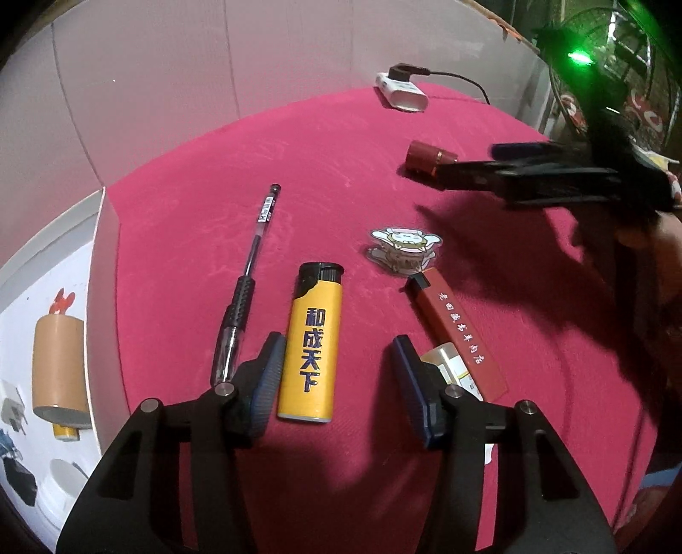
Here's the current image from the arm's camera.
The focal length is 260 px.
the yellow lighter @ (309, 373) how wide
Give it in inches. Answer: 0.9
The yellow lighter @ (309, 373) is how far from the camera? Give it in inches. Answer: 4.1
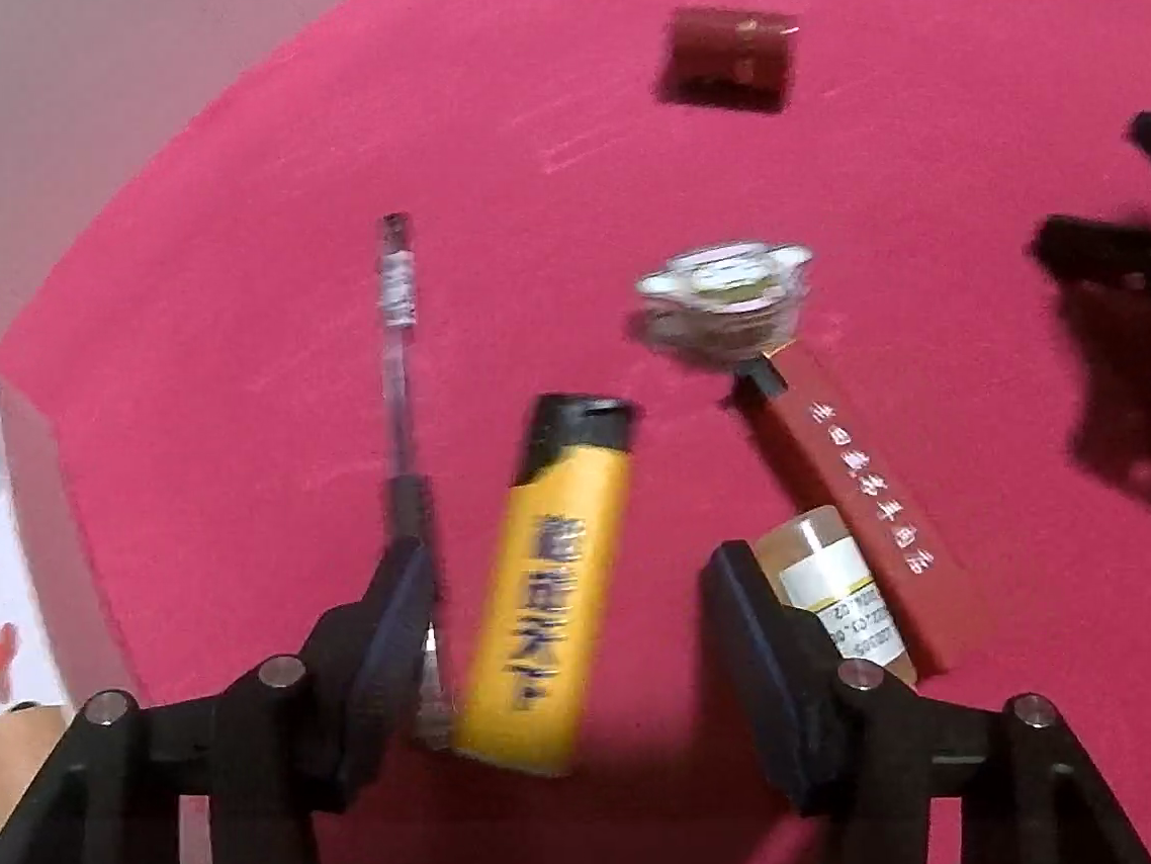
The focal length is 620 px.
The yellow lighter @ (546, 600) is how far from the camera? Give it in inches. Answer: 4.6
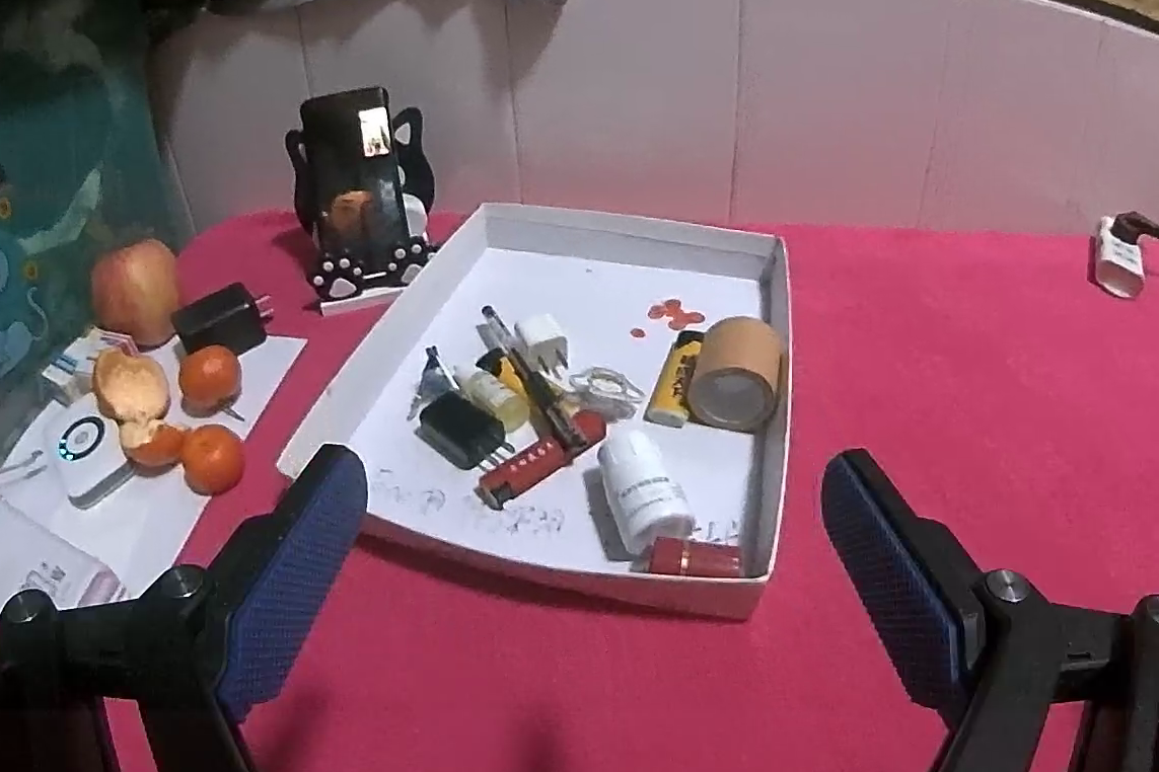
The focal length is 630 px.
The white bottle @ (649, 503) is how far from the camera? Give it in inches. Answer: 10.9
